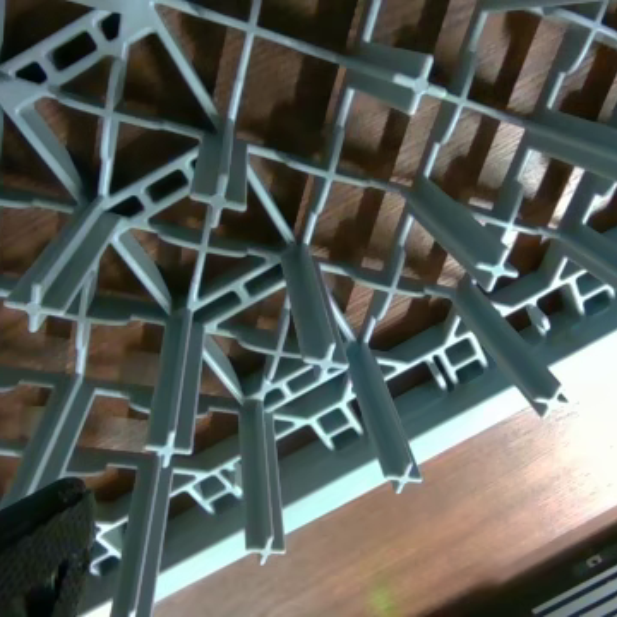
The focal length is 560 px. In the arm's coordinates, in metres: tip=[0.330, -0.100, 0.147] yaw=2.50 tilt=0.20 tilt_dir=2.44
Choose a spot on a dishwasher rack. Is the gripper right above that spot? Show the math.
Dishwasher rack: pixel (292, 293)
Spot straight below the gripper: (298, 295)
Error right in the picture ≈ -0.001 m
Error up in the picture ≈ -0.004 m
Picture right, in the arm's axes = (cos(yaw), sin(yaw)) = (cos(2.50), sin(2.50)) = (-0.801, 0.598)
Picture up, in the arm's axes = (-sin(yaw), cos(yaw)) = (-0.598, -0.801)
Move = error right × picture right + error up × picture up = -0.001 × (-0.801, 0.598) + (-0.004) × (-0.598, -0.801) = (0.003, 0.003) m
Target = tip + move = (0.330, -0.100) + (0.003, 0.003) = (0.333, -0.097) m
Distance to move = √(0.003² + 0.003²) = 0.004 m
Lined up (within 0.02 m)? 0.004 < 0.02, so yes
